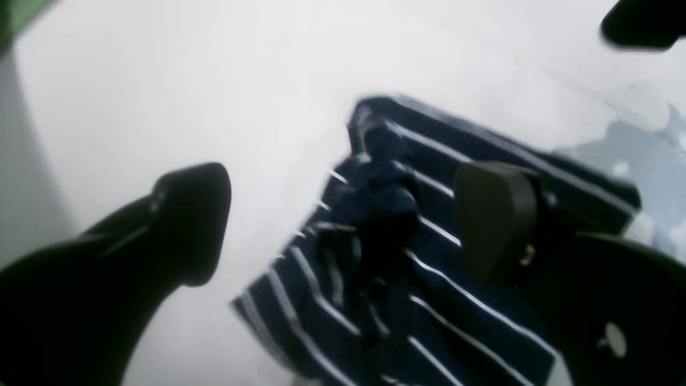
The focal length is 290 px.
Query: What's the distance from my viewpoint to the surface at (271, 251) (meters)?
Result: Approximately 0.243 meters
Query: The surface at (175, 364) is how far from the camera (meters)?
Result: Approximately 0.227 meters
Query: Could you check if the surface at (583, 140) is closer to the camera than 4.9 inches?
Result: No
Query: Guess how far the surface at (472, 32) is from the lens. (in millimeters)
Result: Approximately 289 millimeters
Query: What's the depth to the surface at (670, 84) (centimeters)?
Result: Approximately 23.8 centimeters
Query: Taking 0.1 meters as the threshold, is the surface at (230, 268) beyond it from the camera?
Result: Yes
